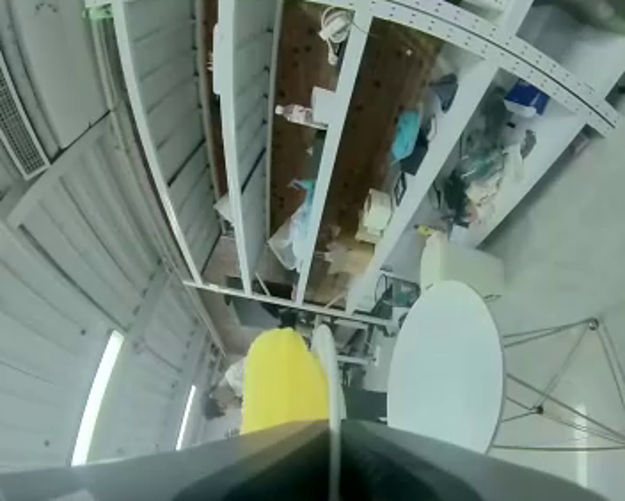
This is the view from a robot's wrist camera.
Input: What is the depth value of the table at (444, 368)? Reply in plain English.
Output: It's about 0.50 m away.
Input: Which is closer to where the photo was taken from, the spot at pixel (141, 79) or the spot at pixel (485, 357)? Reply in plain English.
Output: I'd say the spot at pixel (485, 357).
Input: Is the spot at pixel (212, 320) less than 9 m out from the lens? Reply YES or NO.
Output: YES
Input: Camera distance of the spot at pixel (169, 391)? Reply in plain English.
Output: About 3.58 m from the camera.
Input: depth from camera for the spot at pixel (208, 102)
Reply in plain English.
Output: The depth is 1.50 m.
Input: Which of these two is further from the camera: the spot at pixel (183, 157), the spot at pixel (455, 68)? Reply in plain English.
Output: The spot at pixel (183, 157), it's more distant.
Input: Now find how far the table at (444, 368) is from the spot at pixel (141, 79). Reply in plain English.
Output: Around 1.44 m, point to point.
